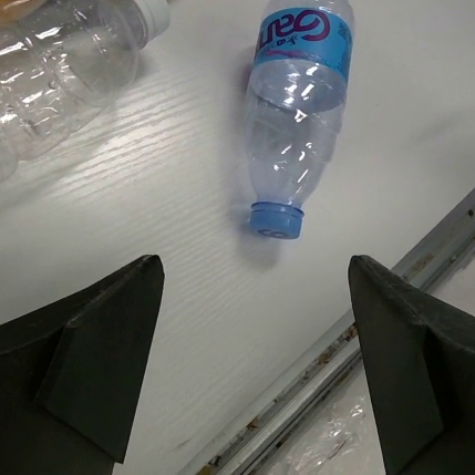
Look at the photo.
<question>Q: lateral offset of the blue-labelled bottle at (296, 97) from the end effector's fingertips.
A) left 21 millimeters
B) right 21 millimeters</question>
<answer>B) right 21 millimeters</answer>
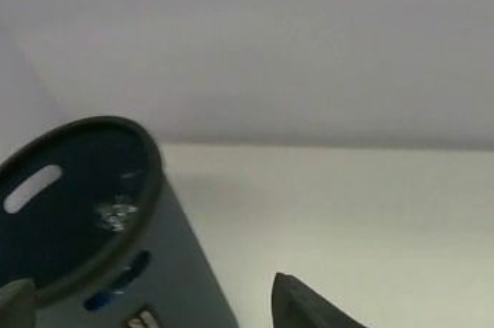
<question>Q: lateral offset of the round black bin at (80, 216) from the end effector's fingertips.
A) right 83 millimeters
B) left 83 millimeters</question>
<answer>B) left 83 millimeters</answer>
